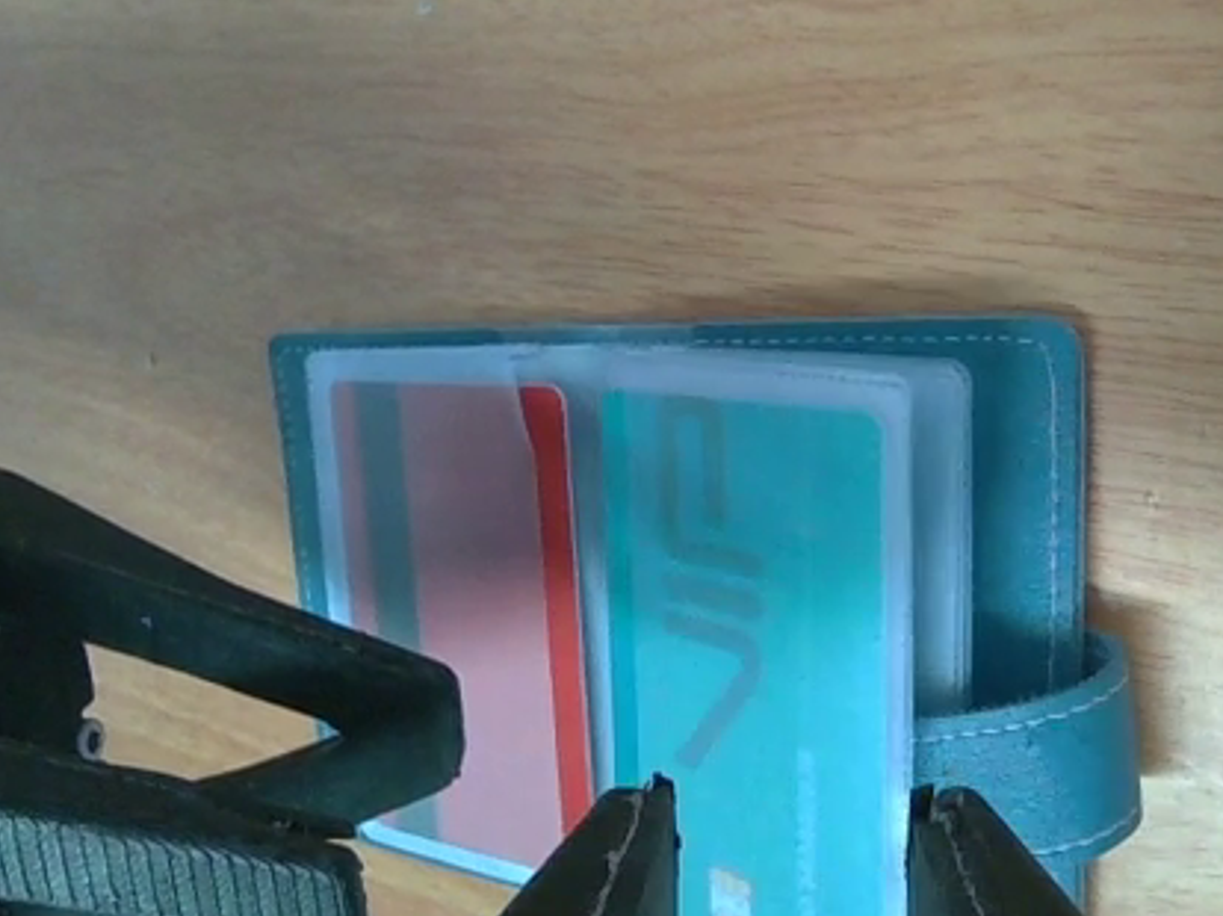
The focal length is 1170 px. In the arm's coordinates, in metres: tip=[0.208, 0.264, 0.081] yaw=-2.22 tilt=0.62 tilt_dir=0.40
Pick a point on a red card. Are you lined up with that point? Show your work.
Red card: at (471, 595)
Where the gripper would land if lowered vertically: (1057, 634)
Error right in the image ≈ -0.101 m
Error up in the image ≈ -0.009 m (measured in the arm's xy plane; from this camera angle, the point appears above the landing spot)
Image right, in the arm's axes = (cos(yaw), sin(yaw)) = (cos(-2.22), sin(-2.22)) = (-0.605, -0.797)
Image up, in the arm's axes = (-sin(yaw), cos(yaw)) = (0.797, -0.605)
Move = error right × image right + error up × image up = -0.101 × (-0.605, -0.797) + (-0.009) × (0.797, -0.605) = (0.054, 0.086) m
New position = tip + move = (0.208, 0.264) + (0.054, 0.086) = (0.262, 0.350) m
Distance to move = √(0.054² + 0.086²) = 0.102 m
Lined up (within 0.02 m)? 0.102 ≥ 0.02, so no
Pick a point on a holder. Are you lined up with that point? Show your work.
Holder: at (1029, 480)
Where the gripper would land if lowered vertically: (1057, 634)
Error right in the image ≈ -0.005 m
Error up in the image ≈ 0.020 m
Image right, in the arm's axes = (cos(yaw), sin(yaw)) = (cos(-2.22), sin(-2.22)) = (-0.605, -0.797)
Image up, in the arm's axes = (-sin(yaw), cos(yaw)) = (0.797, -0.605)
Move = error right × image right + error up × image up = -0.005 × (-0.605, -0.797) + 0.020 × (0.797, -0.605) = (0.019, -0.008) m
New position = tip + move = (0.208, 0.264) + (0.019, -0.008) = (0.227, 0.256) m
Distance to move = √(0.019² + (-0.008)²) = 0.021 m
Lined up (within 0.02 m)? 0.021 ≥ 0.02, so no
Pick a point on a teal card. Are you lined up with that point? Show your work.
Teal card: at (748, 657)
Where the gripper would land if lowered vertically: (1057, 634)
Error right in the image ≈ -0.040 m
Error up in the image ≈ -0.007 m
Image right, in the arm's axes = (cos(yaw), sin(yaw)) = (cos(-2.22), sin(-2.22)) = (-0.605, -0.797)
Image up, in the arm's axes = (-sin(yaw), cos(yaw)) = (0.797, -0.605)
Move = error right × image right + error up × image up = -0.040 × (-0.605, -0.797) + (-0.007) × (0.797, -0.605) = (0.019, 0.036) m
New position = tip + move = (0.208, 0.264) + (0.019, 0.036) = (0.227, 0.300) m
Distance to move = √(0.019² + 0.036²) = 0.041 m
Lined up (within 0.02 m)? 0.041 ≥ 0.02, so no
